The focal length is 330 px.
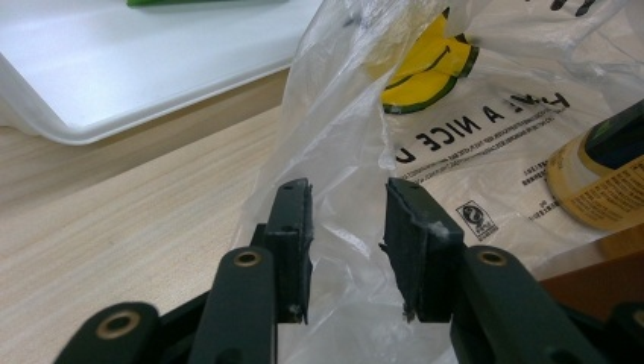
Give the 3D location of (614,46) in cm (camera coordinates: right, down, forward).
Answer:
(18.0, -8.4, 20.1)

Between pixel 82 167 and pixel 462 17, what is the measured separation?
0.23 meters

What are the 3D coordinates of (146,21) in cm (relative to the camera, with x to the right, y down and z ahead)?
(-11.4, -10.6, 21.4)

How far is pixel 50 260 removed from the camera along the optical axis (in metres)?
0.14

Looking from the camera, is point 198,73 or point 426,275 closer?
point 426,275

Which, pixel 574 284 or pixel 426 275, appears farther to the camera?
pixel 574 284

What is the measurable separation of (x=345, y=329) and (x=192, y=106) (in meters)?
0.14

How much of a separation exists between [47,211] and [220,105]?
99mm

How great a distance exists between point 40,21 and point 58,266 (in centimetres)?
15.6

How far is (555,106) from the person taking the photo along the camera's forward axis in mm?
239

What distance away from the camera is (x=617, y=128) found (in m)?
0.17

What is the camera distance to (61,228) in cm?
14.2

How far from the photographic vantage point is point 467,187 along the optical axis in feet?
0.65

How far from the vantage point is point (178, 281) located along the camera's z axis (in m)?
0.14

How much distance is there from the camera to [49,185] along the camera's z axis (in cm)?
15.0

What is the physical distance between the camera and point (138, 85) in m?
0.19

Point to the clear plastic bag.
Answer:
(342,137)

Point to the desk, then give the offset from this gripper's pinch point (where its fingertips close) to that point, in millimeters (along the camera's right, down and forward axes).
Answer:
(114, 220), offset (-103, 10, 35)

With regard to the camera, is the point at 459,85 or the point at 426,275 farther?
the point at 459,85
